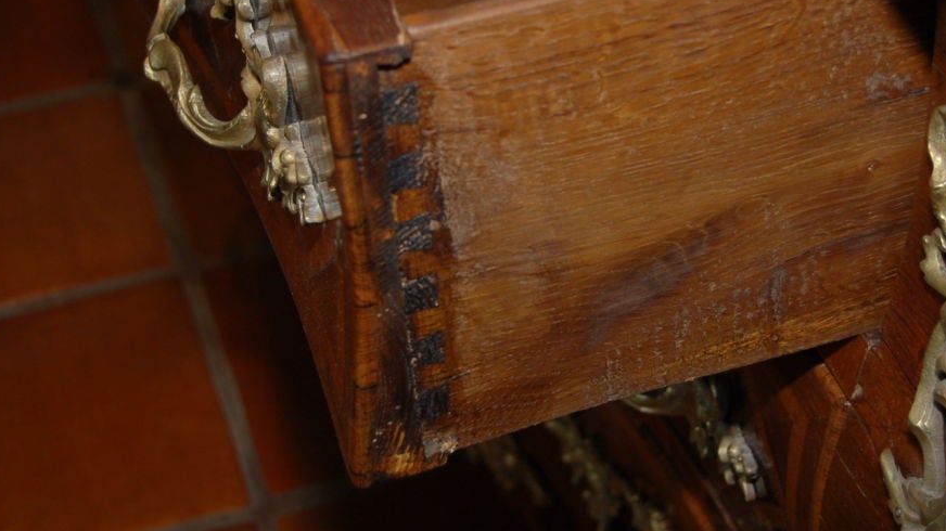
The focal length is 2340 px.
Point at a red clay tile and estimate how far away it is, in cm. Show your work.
Position in the image: (276, 375)
Endpoints: (238, 264), (310, 482)
Size in pixels = sqrt((310 - 238)^2 + (482 - 264)^2) = 230 px
Actual size: about 22.0 cm
Depth = focal length * actual size / size in pixels = 2340 * 22.0 / 230 = 223.8 cm
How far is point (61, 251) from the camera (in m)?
2.412
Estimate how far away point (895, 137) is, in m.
1.300
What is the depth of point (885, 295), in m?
1.384
